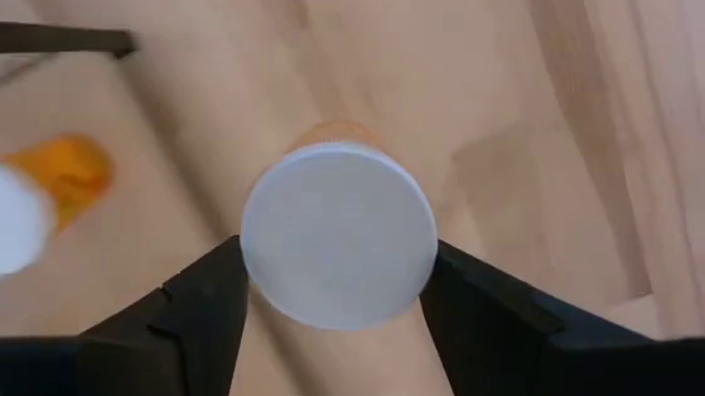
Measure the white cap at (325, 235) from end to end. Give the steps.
True span ~ 4.1 cm
Edges: (241, 235), (436, 235)
Span in the image = 436 - 241 = 195 px
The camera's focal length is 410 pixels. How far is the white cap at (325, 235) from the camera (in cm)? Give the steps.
Distance from the camera = focal length * true span / span in the image = 410 * 4.1 / 195 = 8.6 cm
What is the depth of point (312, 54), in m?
0.229
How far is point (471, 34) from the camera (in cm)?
22.2
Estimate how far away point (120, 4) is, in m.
0.224
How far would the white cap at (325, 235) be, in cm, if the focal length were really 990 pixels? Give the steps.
Distance from the camera = focal length * true span / span in the image = 990 * 4.1 / 195 = 20.8 cm
